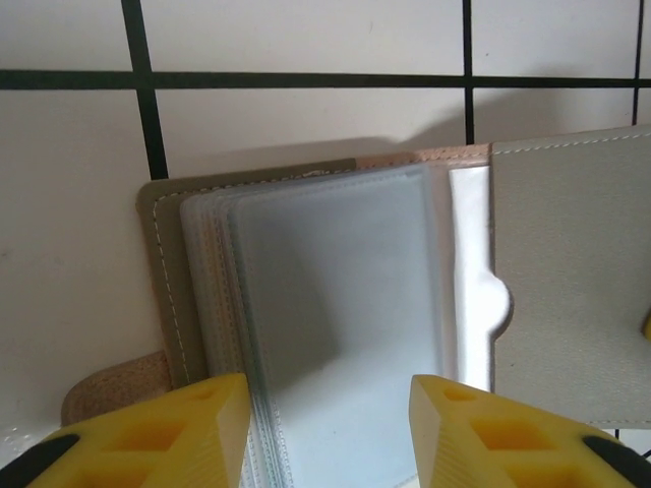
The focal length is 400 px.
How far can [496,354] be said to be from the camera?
13.5cm

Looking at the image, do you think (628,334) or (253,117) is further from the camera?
(628,334)

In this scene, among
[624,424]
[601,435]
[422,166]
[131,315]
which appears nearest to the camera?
[601,435]

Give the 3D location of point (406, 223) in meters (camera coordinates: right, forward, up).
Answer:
(0.024, 0.118, 0.007)

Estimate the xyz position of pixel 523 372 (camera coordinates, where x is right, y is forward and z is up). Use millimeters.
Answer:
(69, 137, -43)

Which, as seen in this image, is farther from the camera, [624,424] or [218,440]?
[624,424]

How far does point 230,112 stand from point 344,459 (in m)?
0.101

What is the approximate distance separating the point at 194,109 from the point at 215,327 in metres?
0.053

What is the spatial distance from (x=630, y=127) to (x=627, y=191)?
0.060 feet

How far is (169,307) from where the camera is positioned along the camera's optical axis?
97mm

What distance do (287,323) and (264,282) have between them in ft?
0.043

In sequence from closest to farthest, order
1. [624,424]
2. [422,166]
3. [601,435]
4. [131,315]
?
[601,435] < [131,315] < [422,166] < [624,424]

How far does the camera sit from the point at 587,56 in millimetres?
157

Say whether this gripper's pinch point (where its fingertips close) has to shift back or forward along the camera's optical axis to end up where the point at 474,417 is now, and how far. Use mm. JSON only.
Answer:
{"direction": "back", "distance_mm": 23}

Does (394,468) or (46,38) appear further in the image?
(394,468)

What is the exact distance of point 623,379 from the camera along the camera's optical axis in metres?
0.135

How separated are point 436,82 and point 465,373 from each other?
3.78 inches

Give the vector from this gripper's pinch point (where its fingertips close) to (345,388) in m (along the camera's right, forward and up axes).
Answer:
(0.005, 0.021, -0.007)

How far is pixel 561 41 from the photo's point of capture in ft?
0.489

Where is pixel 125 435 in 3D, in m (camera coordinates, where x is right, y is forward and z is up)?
(-0.034, 0.068, -0.033)

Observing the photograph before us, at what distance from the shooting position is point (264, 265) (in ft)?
0.328

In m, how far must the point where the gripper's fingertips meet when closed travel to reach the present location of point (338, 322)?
0.023

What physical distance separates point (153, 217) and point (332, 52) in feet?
0.212

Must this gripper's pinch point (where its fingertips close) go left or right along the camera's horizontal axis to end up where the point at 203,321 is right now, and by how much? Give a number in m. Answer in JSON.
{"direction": "left", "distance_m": 0.030}

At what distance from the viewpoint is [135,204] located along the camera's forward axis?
9.2cm

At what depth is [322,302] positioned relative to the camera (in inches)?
4.29

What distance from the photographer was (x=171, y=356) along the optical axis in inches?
3.89
